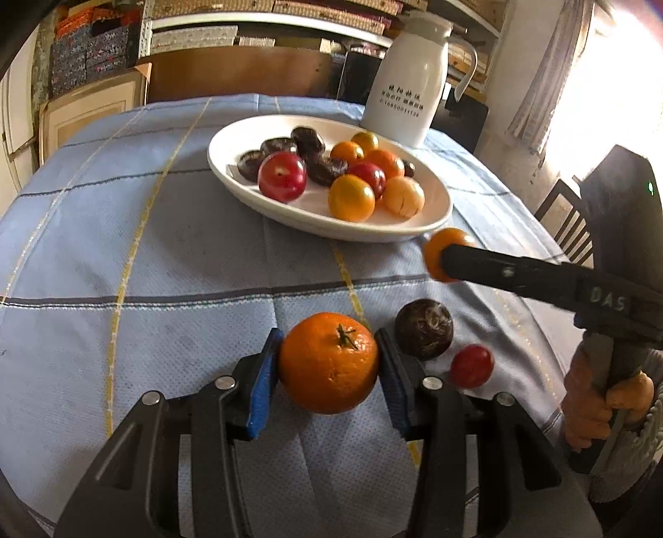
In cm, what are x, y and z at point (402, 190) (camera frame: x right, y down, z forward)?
(6.8, -7.5, 21.8)

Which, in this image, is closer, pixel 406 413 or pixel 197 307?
pixel 406 413

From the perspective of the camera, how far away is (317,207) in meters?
0.22

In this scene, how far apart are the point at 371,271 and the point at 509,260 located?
10.5 centimetres

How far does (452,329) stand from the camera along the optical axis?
14.9cm

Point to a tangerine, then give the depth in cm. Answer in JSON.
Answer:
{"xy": [328, 362], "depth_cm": 9.2}

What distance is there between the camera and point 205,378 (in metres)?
0.11

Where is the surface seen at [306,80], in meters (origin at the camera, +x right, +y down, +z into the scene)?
(-0.099, -0.889, 0.931)

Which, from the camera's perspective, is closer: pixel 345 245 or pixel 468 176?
pixel 345 245

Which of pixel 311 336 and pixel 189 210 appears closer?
pixel 311 336

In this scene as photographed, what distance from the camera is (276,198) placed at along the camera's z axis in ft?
0.62

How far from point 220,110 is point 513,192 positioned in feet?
5.17

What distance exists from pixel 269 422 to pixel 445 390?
0.08 m

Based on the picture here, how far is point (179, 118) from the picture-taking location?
34.7 cm

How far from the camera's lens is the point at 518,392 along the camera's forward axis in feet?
0.46

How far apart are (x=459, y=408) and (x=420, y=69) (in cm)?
51.2

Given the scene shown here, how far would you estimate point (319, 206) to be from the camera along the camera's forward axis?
0.22 meters

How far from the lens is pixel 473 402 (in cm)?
6.9
